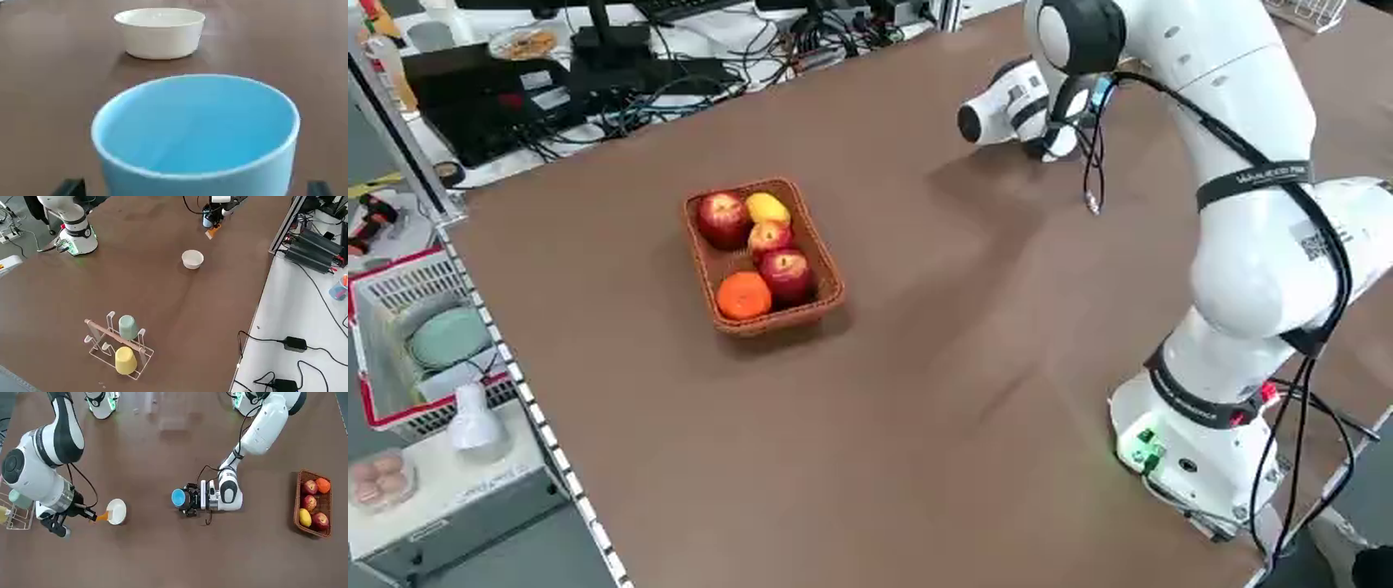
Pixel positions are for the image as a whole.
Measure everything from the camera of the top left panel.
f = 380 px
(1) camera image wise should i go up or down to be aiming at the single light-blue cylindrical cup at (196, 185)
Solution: Up
